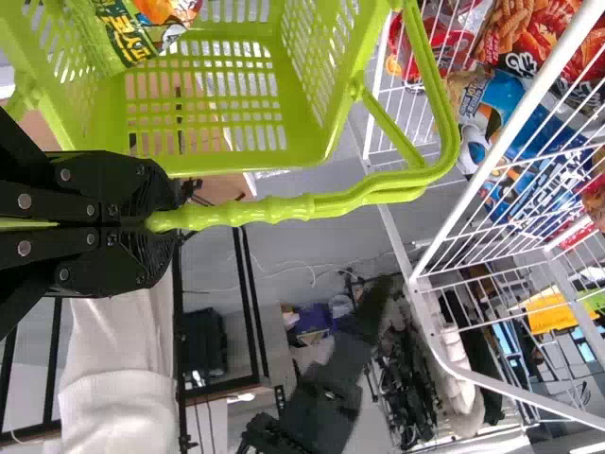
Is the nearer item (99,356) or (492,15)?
(492,15)

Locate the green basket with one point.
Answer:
(335,94)

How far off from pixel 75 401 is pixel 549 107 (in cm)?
125.5

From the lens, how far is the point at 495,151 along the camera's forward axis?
0.325 meters

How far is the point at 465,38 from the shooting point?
60.9 centimetres

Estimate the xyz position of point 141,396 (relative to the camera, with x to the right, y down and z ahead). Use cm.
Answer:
(-46.2, 49.9, 106.0)

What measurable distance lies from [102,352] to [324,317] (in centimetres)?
309.4

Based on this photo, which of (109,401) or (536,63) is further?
(109,401)

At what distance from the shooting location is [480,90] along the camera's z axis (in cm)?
55.8

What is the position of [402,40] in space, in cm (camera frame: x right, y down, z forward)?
(17.8, -32.4, 65.3)

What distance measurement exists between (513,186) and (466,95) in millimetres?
162

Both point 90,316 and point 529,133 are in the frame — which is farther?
point 90,316

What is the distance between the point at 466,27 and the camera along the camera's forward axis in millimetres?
597

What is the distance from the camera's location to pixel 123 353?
110.2 centimetres

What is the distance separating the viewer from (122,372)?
41.95 inches

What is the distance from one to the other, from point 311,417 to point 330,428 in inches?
0.63

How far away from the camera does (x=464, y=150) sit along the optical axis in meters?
0.637

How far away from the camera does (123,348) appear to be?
3.637 feet
